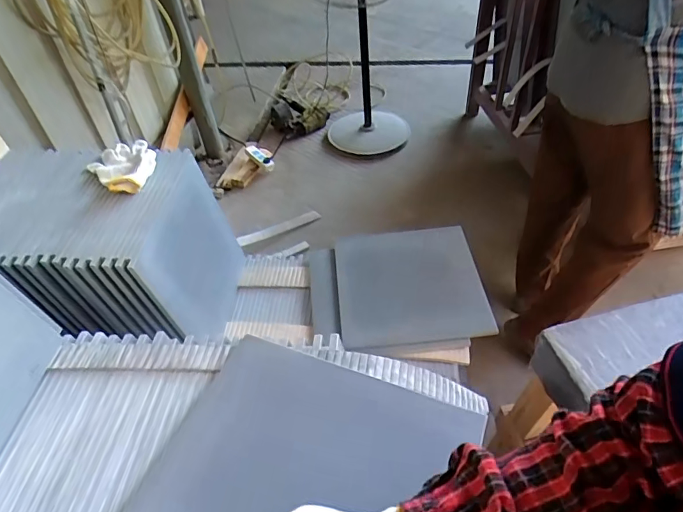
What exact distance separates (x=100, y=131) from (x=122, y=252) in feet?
4.294

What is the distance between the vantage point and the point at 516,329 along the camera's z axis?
4.427 ft

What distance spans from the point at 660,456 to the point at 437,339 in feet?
2.069

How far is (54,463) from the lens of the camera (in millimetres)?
516

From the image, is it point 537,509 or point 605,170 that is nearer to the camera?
point 537,509

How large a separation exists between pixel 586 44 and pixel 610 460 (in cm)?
81.3

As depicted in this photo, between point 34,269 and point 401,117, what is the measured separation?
2320 millimetres

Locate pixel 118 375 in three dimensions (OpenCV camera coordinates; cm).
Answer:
(-28.0, 15.0, 59.1)

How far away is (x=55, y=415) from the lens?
556 mm

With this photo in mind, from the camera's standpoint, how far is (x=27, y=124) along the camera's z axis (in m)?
1.486

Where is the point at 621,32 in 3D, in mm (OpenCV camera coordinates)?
(492, -393, 828)

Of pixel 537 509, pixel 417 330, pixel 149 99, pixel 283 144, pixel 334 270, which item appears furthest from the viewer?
pixel 283 144

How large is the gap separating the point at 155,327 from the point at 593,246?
1157 millimetres

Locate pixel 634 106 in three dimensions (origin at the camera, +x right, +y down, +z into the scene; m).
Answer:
(0.588, -0.299, 0.943)

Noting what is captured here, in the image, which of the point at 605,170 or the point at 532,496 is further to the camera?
the point at 605,170

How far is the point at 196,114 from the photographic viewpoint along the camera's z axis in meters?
2.418

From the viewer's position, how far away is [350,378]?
0.552m

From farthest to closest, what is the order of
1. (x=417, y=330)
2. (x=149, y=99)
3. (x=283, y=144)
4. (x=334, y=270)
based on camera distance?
(x=283, y=144) → (x=149, y=99) → (x=334, y=270) → (x=417, y=330)

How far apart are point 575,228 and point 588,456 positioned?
3.526 ft

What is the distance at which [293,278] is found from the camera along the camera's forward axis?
3.586 feet

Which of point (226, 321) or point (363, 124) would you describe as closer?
point (226, 321)

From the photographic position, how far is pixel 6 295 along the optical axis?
0.563 meters

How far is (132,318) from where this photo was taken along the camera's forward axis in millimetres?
833
